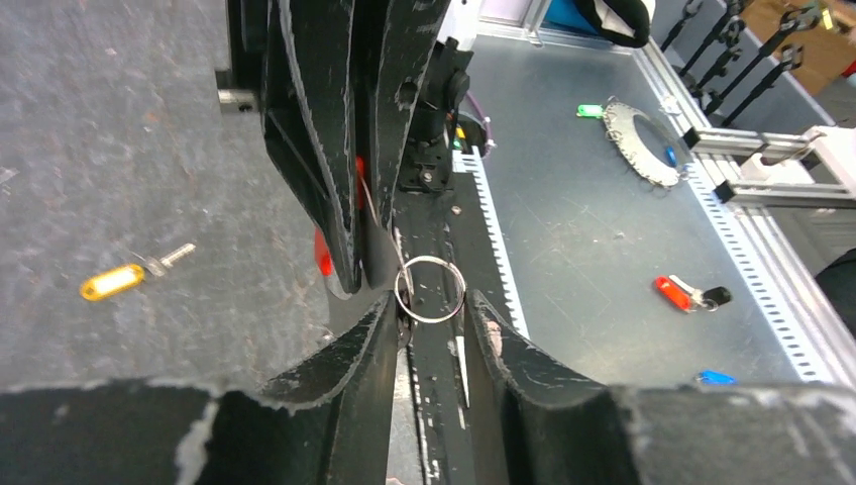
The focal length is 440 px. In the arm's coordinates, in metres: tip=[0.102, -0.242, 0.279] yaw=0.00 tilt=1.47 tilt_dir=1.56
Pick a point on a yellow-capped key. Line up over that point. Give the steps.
Yellow-capped key: at (126, 277)
Spot straight below the gripper: (372, 439)
Error right in the image: about -0.232 m
Error up in the image: about 0.125 m
Image right, in the arm's axes = (cos(yaw), sin(yaw)) = (cos(0.00), sin(0.00)) = (1.000, 0.000)
Image up, in the arm's axes = (-sin(yaw), cos(yaw)) = (0.000, 1.000)
Move = error right * image right + error up * image up = -0.232 * (1.000, 0.000) + 0.125 * (0.000, 1.000) = (-0.232, 0.125) m
Target = tip + move = (0.102, -0.242) + (-0.232, 0.125) = (-0.130, -0.117) m
Distance to move = sqrt((-0.232)^2 + 0.125^2) = 0.264 m
Already lined up (within 0.02 m)? 0.264 >= 0.02, so no
